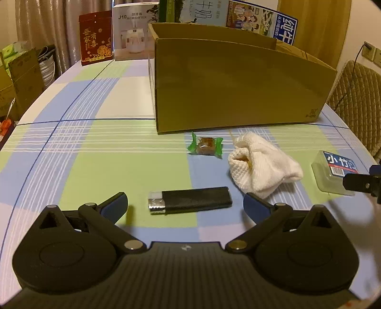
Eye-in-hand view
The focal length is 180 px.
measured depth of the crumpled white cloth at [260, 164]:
6 inches
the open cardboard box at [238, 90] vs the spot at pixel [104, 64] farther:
the spot at pixel [104, 64]
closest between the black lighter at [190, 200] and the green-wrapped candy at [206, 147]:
the black lighter
